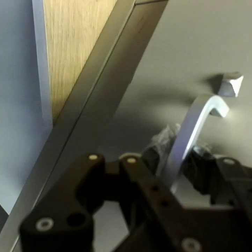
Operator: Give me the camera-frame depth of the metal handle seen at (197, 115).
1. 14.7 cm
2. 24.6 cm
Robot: 1
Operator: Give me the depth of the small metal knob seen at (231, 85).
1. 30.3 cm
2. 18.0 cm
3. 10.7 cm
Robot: 2
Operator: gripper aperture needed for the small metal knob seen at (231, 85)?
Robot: 1.3 cm
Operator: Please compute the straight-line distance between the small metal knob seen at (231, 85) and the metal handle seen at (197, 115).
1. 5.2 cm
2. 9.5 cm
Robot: 1
